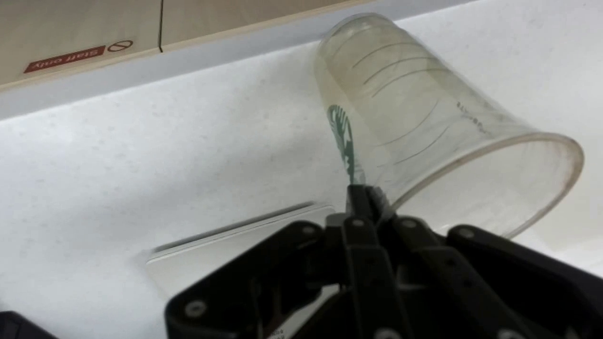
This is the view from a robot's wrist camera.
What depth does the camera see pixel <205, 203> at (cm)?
31.6 centimetres
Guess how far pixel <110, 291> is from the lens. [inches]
14.1 inches
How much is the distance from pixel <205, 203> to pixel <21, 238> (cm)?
14.8 centimetres
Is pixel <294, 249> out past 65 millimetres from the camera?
yes
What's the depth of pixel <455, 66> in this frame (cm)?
29.2 centimetres
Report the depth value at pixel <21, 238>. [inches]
11.3 inches
